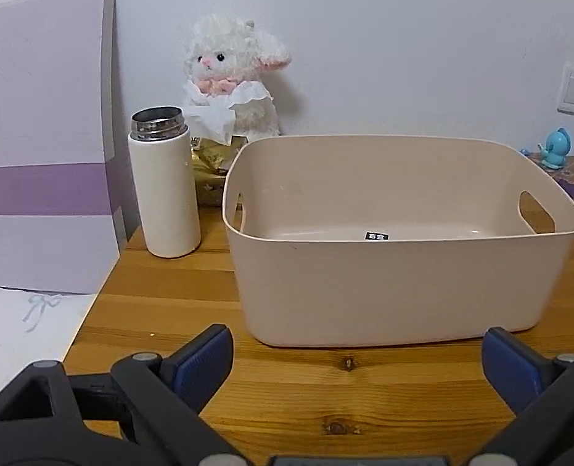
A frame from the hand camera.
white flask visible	True.
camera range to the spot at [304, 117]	30.0 inches.
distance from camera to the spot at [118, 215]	30.2 inches.
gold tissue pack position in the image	[211, 169]
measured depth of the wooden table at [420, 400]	12.8 inches.
